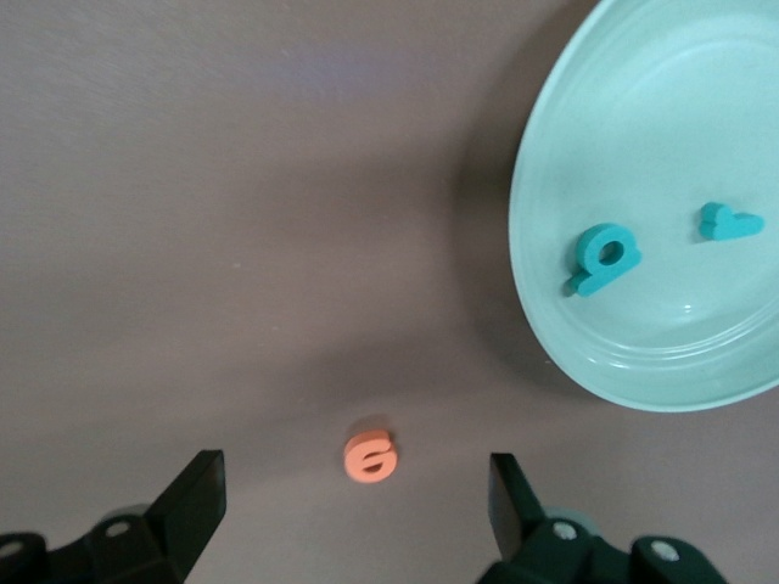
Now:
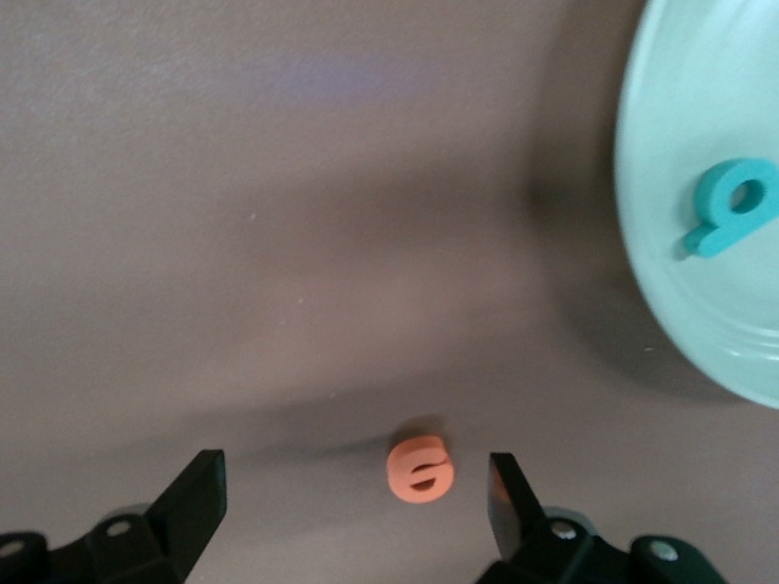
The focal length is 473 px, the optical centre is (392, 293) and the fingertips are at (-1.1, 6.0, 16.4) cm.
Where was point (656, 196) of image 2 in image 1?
[548, 249]
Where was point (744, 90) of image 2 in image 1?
[609, 175]
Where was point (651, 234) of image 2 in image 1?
[544, 276]
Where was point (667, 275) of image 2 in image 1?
[556, 308]
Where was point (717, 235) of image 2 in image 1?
[591, 280]
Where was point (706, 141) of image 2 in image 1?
[584, 210]
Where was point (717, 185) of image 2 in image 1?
[590, 243]
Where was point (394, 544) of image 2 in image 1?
[349, 516]
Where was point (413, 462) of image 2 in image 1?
[365, 451]
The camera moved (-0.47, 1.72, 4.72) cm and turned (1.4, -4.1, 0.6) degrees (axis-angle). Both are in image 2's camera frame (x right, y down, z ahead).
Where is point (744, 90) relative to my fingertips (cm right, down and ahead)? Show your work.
Match in image 1: (609, 175)
Lens distortion: small
With the camera's turn undone = (609, 175) rotated by (-1.4, 4.1, -0.6) degrees = (649, 181)
Disparity in x = 649 - 744 = -95 px
Pixels from centre = 649 - 392 = 257 px
Depth = (focal length · move right - pixels from centre · move ahead) / disparity = (473 · (-0.47) - 257 · 4.72) / (-95) = (-222.31 - 1213.04) / (-95) = -1435.35 / (-95) = 15.1 cm
Right of the camera ≈ 11.4 cm
Down from the camera ≈ -6.6 cm
From the fingertips = (right, down, depth) - fingertips = (11.4, -6.6, 15.1) - (-1.1, 6.0, 16.4) = (12.5, -12.6, -1.3) cm
Would the fingertips close on that exact spot? no
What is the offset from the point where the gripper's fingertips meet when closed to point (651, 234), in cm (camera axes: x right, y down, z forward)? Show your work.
Match in image 1: (544, 276)
Lens distortion: small
With the camera's turn undone = (544, 276) rotated by (-1.4, 4.1, -0.6) degrees = (582, 285)
Disparity in x = 582 - 651 = -69 px
Pixels from centre = 582 - 392 = 190 px
Depth = (focal length · move right - pixels from centre · move ahead) / disparity = (473 · (-0.47) - 190 · 4.72) / (-69) = (-222.31 - 896.8) / (-69) = -1119.11 / (-69) = 16.2 cm
Right of the camera ≈ 9.0 cm
Down from the camera ≈ -2.1 cm
From the fingertips = (right, down, depth) - fingertips = (9.0, -2.1, 16.2) - (-1.1, 6.0, 16.4) = (10.1, -8.1, -0.2) cm
Would the fingertips close on that exact spot? no
